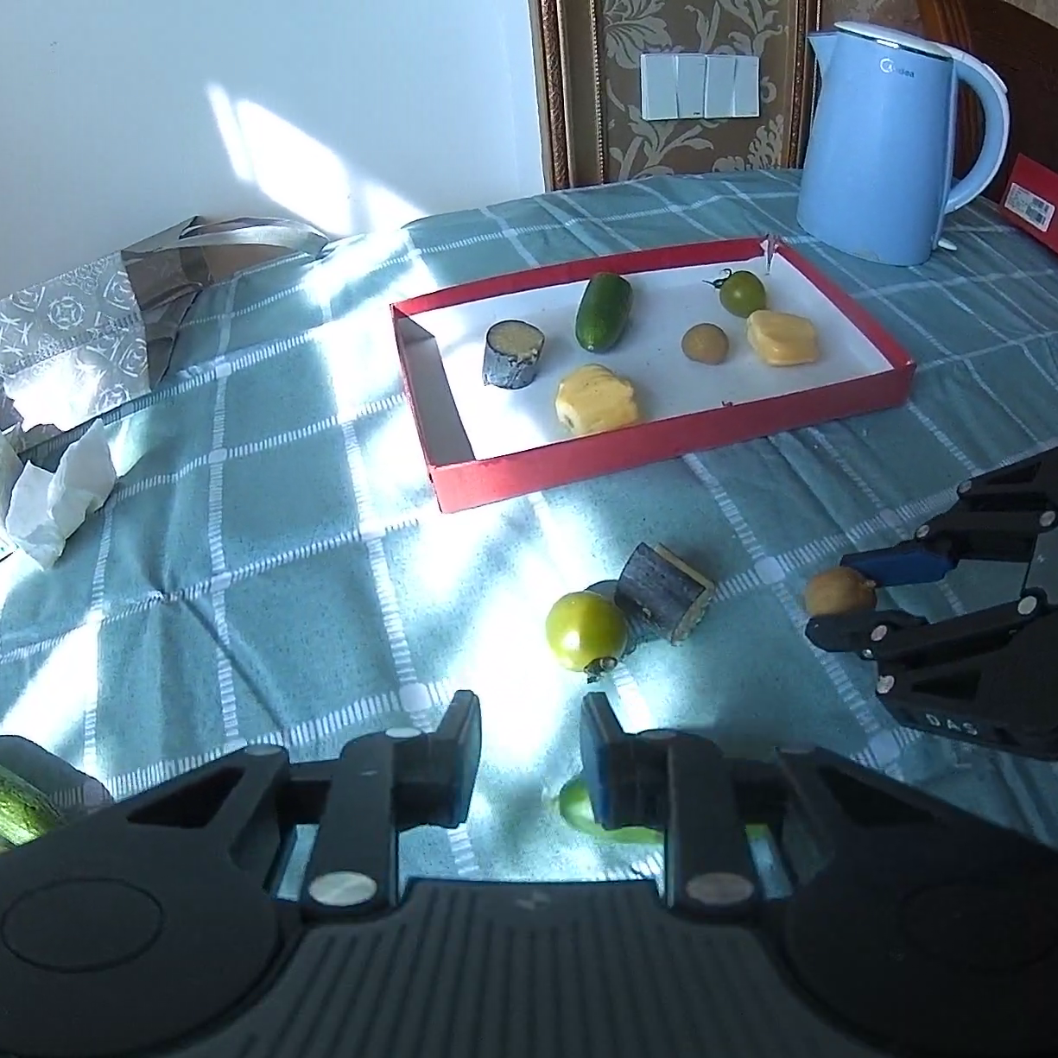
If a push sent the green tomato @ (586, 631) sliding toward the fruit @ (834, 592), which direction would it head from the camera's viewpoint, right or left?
Right.
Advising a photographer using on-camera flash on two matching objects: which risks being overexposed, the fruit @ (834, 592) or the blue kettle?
The fruit.
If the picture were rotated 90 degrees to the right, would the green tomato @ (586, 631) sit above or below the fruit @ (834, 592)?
Above.
